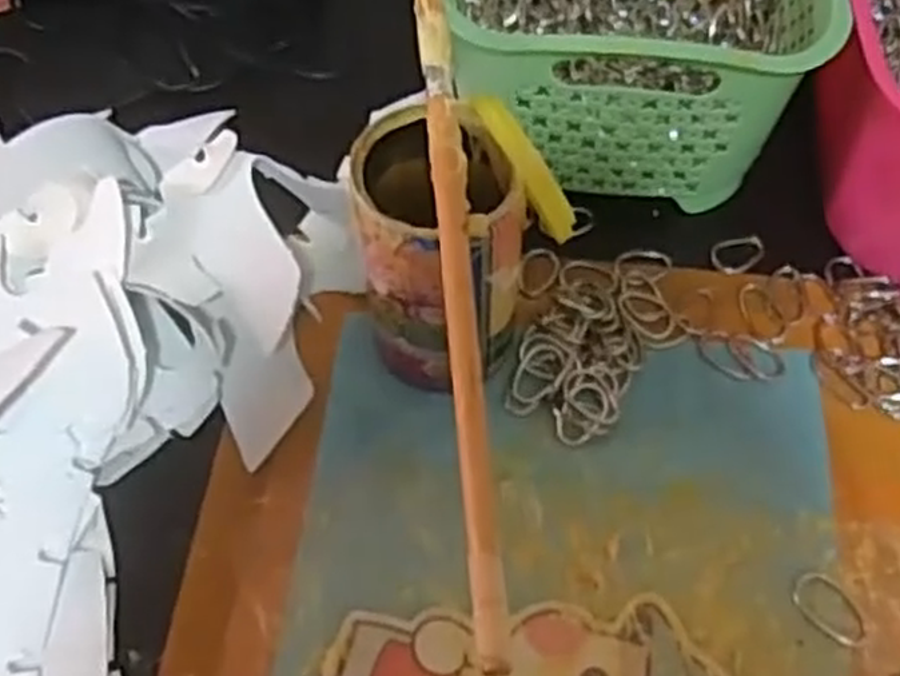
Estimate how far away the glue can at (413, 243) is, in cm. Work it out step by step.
Opposite edges: (396, 103), (449, 389)
True size ~ 11.8 cm
Size in pixels = sqrt((449 - 396)**2 + (389 - 103)**2) = 291 px
Focal length ~ 990 px
Depth = focal length * true size / size in pixels = 990 * 11.8 / 291 = 40.1 cm
